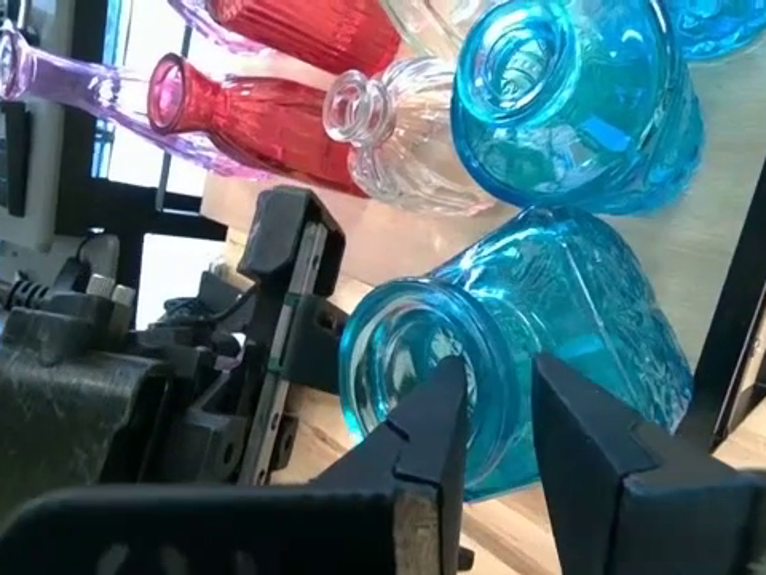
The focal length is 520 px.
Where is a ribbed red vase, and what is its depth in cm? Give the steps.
Location: (256, 114)
Edge pixels: (248, 165), (273, 79)
Size in the image = √((273 − 248)² + (165 − 79)²) = 90 px
True size ≈ 4.5 cm
Distance = focal length × true size / size in the image = 520 × 4.5 / 90 = 26.0 cm
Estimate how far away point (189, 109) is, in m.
0.235
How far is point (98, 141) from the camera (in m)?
0.755
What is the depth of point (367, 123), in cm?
20.0
